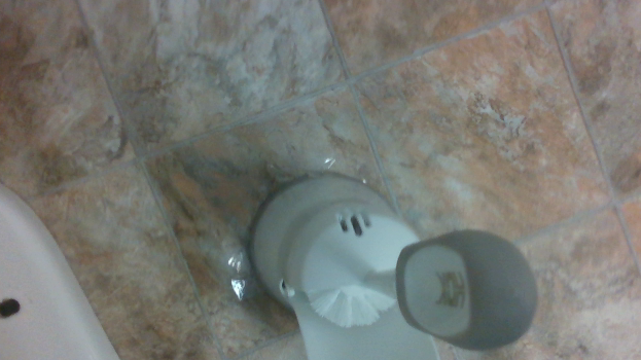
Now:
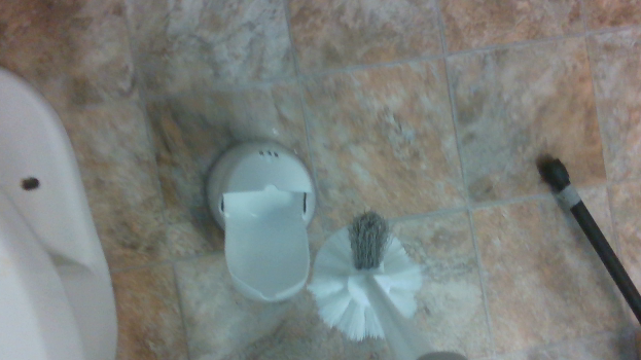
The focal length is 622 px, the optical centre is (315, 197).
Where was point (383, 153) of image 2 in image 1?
[484, 158]
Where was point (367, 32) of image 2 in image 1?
out of view
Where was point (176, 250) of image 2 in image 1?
[227, 347]
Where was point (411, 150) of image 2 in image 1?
[522, 144]
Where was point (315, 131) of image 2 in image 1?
[385, 146]
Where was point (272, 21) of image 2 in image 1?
[299, 7]
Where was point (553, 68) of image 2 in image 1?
out of view
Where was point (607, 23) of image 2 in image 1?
out of view
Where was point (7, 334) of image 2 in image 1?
out of view
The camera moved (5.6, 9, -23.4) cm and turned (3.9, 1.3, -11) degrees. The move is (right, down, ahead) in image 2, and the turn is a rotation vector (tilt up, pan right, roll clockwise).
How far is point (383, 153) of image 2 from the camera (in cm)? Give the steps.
In image 1: (484, 158)
Lens distortion: small
With the camera's turn undone = (484, 158) rotated by (-3.9, -1.3, 11) degrees = (469, 232)
Shift in x = 469 - 383 = 86 px
Pixels from centre = 469 - 315 = 154 px
Depth = (focal length * move right - pixels from centre * move ahead) / shift = (622 * 5.6 - 154 * (-23.4)) / 86 = (3483.2 - (-3603.6)) / 86 = 7086.8 / 86 = 82.4 cm
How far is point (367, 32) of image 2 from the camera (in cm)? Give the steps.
In image 1: out of view, so can't triangulate
Estimated depth ~ 81.9 cm
